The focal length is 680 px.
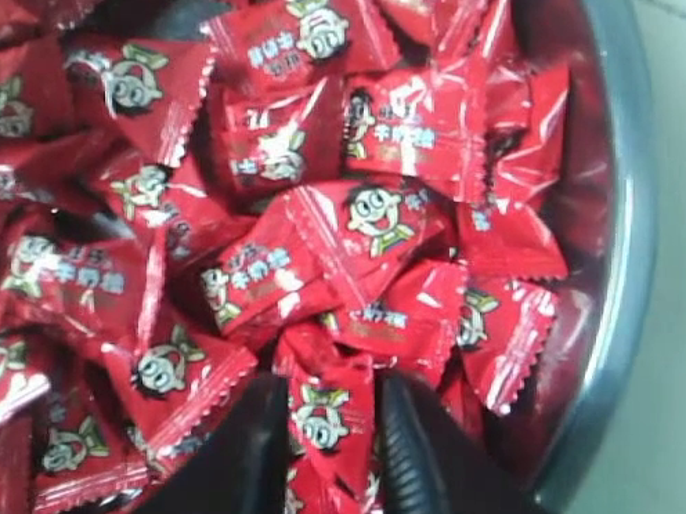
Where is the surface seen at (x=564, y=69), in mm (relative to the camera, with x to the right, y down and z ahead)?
(45, -38, 137)

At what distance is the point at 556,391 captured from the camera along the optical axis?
0.140 metres

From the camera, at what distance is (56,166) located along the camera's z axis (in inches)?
6.20

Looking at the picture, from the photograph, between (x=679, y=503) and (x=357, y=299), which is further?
(x=679, y=503)

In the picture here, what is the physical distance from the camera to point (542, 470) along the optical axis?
0.445ft

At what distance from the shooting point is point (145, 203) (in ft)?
0.509

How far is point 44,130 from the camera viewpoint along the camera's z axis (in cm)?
14.9

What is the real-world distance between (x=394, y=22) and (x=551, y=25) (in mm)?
32

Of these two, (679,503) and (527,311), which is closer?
(527,311)

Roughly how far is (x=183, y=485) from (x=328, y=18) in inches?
4.15

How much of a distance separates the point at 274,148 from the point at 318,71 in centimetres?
2.1

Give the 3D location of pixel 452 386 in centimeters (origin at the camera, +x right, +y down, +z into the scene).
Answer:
(2.4, 2.8, 15.1)

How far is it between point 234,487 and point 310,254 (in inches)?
3.09

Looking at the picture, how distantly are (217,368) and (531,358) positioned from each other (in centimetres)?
7.0

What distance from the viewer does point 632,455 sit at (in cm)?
17.1

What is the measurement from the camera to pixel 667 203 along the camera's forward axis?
0.540ft

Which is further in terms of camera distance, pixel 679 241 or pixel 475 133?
pixel 679 241

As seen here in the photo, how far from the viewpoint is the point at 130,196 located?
0.157 meters

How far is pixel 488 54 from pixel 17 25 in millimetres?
97

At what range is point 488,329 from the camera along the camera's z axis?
0.149m

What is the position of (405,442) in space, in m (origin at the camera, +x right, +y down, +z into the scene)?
(0.009, 0.025, 0.094)
